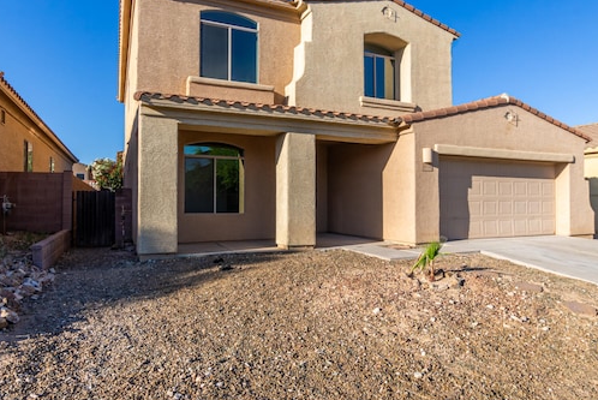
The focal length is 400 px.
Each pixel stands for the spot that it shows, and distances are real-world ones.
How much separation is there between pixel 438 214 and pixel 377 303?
6070mm

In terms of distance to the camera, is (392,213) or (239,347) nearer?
(239,347)

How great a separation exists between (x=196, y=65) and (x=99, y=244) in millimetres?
5769

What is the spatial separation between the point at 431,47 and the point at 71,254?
12456 mm

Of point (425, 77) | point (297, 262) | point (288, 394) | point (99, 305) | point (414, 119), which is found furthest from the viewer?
point (425, 77)

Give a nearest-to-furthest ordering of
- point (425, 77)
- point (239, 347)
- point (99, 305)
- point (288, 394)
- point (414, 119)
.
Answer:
point (288, 394) < point (239, 347) < point (99, 305) < point (414, 119) < point (425, 77)

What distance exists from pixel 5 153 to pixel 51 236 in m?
3.76

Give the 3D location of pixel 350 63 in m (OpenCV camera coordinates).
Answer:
(1.56, -4.18, 12.18)

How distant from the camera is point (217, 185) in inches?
455

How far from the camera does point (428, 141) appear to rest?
10.6 metres

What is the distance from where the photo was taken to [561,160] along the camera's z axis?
12.4 metres

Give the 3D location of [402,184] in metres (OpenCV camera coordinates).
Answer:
(2.79, -0.43, 10.78)

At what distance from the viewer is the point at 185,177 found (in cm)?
1115

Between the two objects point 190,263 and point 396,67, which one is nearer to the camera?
point 190,263

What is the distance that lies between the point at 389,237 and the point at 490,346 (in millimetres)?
7012

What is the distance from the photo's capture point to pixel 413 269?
6.65 m

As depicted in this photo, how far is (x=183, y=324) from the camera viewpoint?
186 inches

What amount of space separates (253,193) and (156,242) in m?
3.81

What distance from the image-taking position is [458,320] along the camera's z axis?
4.98 metres

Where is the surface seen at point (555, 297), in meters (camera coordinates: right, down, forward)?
(3.79, 1.43, 5.96)

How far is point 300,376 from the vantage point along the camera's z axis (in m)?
3.63

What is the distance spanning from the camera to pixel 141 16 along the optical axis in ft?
33.7

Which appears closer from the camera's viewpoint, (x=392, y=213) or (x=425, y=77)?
(x=392, y=213)
